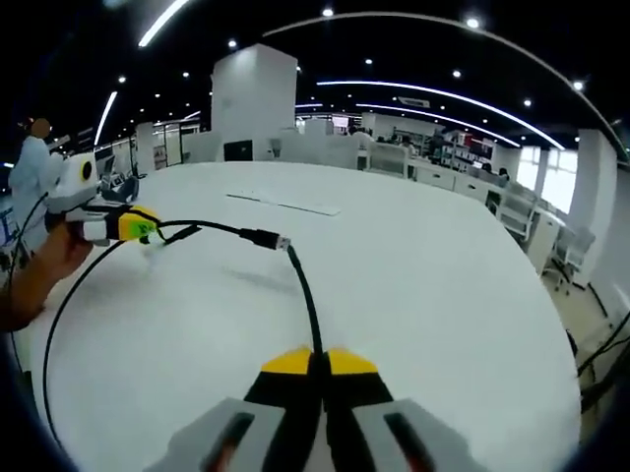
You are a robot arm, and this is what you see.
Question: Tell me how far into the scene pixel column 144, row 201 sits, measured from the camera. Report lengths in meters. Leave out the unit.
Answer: 0.525

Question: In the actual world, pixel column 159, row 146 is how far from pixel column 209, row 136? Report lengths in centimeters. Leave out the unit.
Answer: 713.6

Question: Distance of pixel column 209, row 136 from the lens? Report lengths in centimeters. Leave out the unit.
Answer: 146.1

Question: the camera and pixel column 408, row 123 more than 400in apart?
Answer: No

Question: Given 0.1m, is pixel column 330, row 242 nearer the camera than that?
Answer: No

